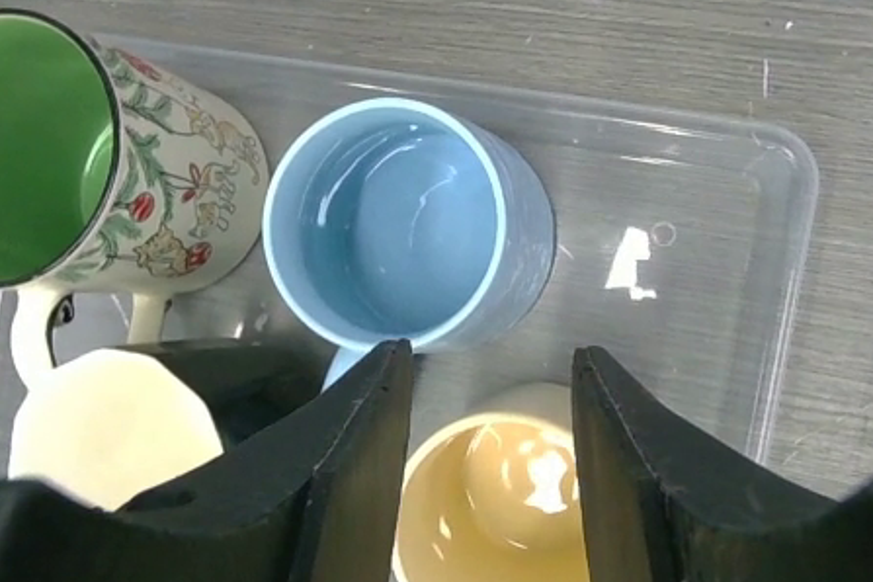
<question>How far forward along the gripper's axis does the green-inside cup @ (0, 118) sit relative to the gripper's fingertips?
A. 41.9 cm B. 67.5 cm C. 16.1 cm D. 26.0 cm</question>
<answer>C.</answer>
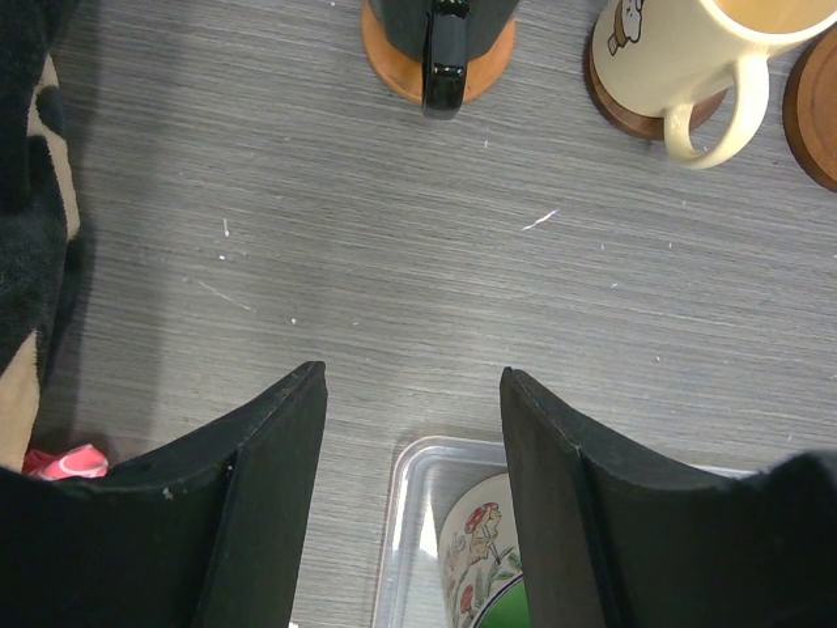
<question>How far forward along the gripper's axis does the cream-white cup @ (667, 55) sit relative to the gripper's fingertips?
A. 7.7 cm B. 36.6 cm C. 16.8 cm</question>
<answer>C.</answer>
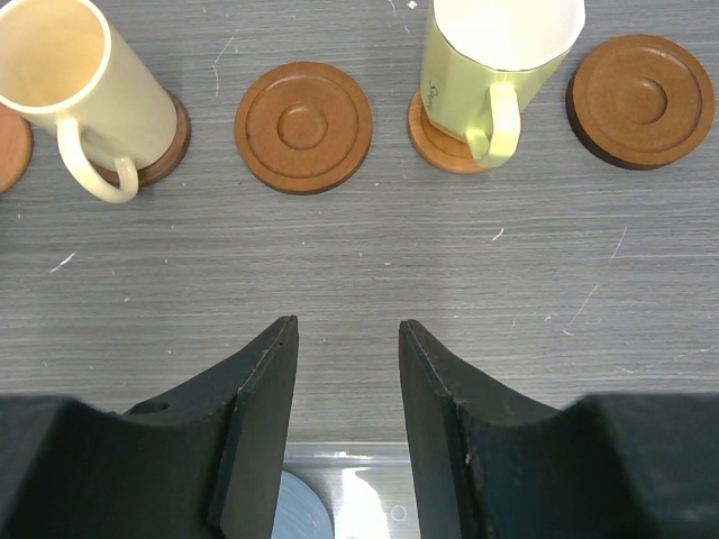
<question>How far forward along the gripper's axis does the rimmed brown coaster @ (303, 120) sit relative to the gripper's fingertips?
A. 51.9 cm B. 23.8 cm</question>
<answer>B.</answer>
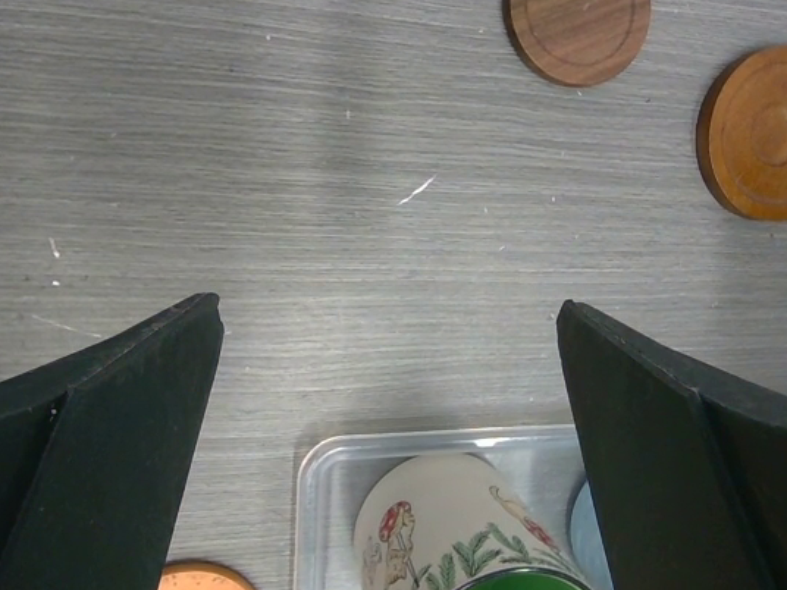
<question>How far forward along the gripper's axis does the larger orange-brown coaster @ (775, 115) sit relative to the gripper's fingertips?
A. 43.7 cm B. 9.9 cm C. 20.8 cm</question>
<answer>C.</answer>
